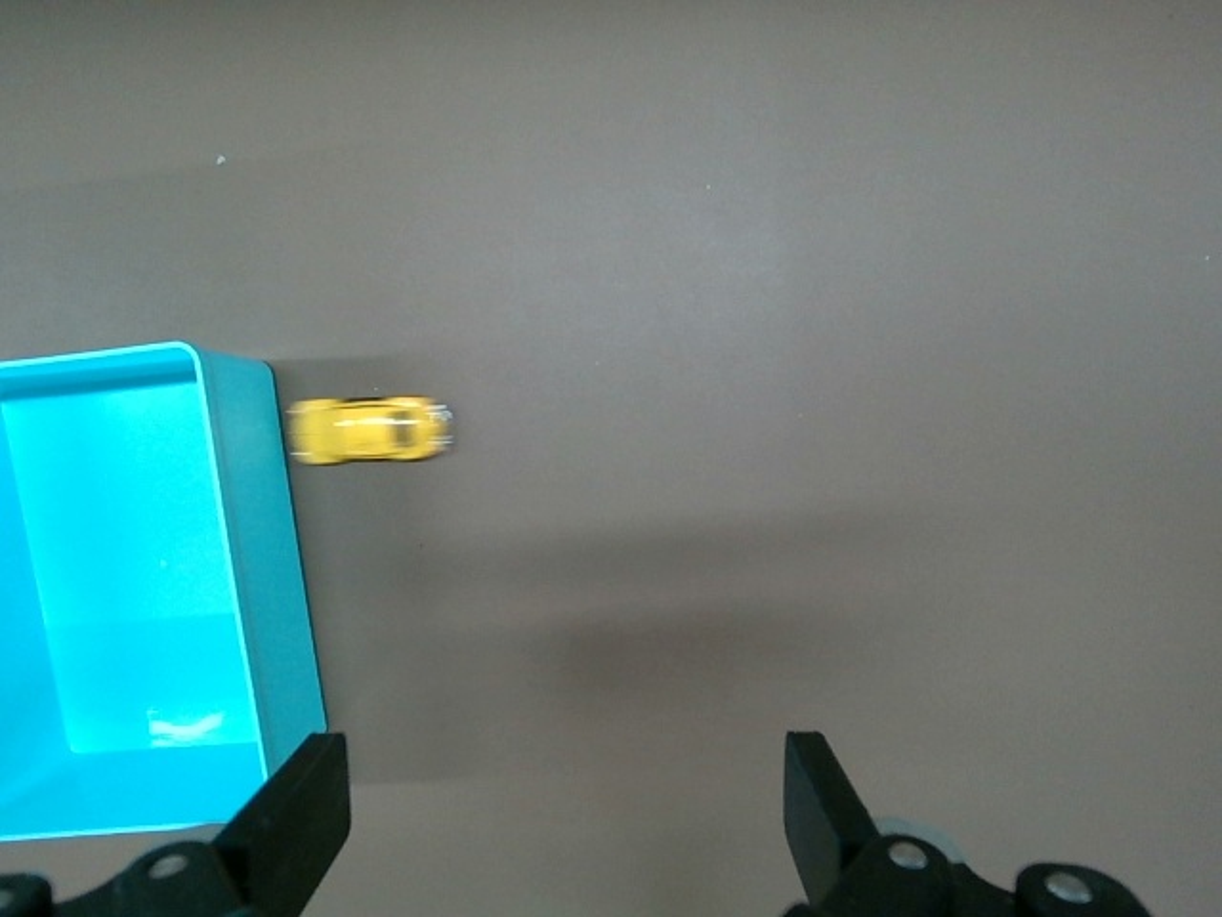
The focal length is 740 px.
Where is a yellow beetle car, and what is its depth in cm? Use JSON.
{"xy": [405, 428], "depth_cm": 54.4}
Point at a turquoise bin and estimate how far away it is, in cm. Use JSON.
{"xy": [159, 673], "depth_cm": 57.8}
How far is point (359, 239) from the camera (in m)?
0.534
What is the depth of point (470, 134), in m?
0.519
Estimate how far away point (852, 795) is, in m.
0.122
